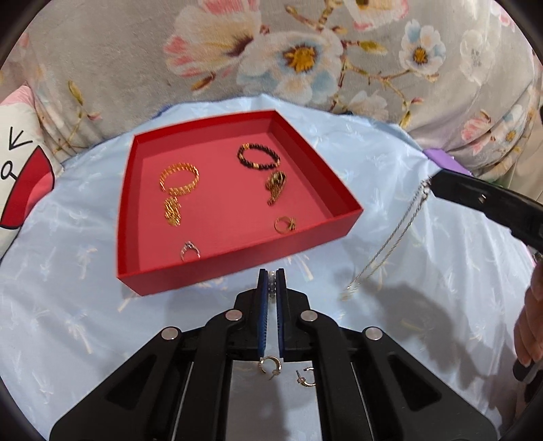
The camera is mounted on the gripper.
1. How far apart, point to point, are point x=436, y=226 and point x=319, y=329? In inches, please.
12.7 inches.
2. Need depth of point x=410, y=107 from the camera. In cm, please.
42.0 centimeters.
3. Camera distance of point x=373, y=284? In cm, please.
19.6 centimeters.
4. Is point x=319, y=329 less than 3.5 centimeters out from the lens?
No.
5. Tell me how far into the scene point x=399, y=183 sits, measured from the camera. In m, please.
0.328 meters.
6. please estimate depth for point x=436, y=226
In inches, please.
10.5 inches.
